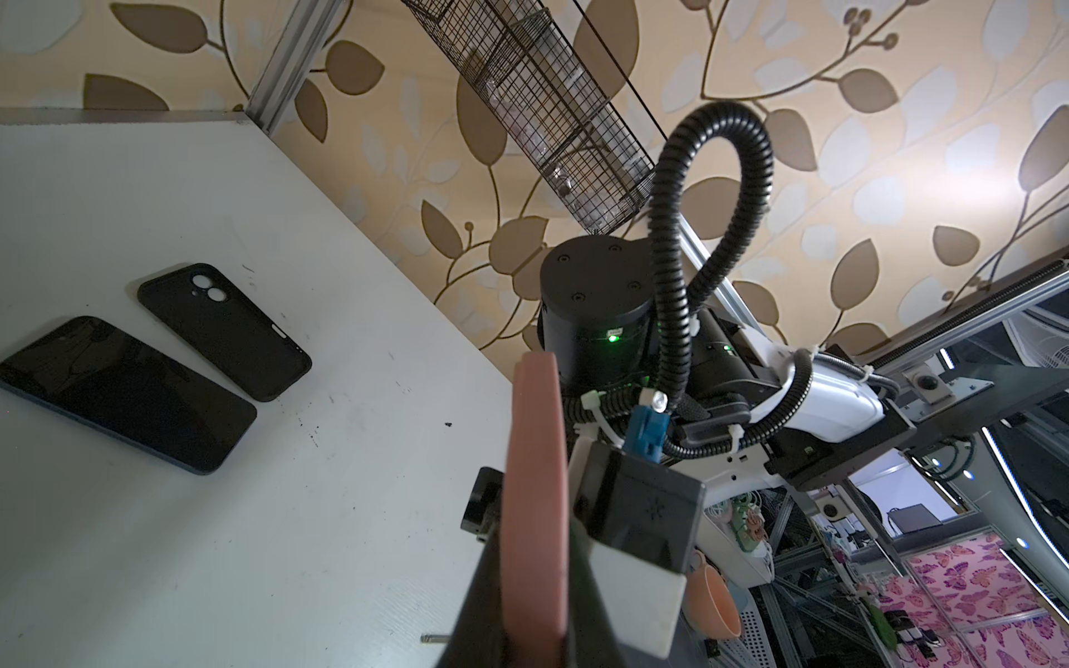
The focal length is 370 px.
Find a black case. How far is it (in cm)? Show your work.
Pixel: (231, 332)
Opposite edges: (202, 354), (249, 298)
Apparent size = √((249 - 202)² + (354 - 298)²) = 73 px
Physical size ≈ 7.6 cm
Depth = focal length · physical size / apparent size = 370 · 7.6 / 73 = 38.5 cm
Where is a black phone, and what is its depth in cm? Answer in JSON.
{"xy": [128, 409], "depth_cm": 29.7}
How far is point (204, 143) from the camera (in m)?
0.500
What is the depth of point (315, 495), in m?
0.370
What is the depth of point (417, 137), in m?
0.638
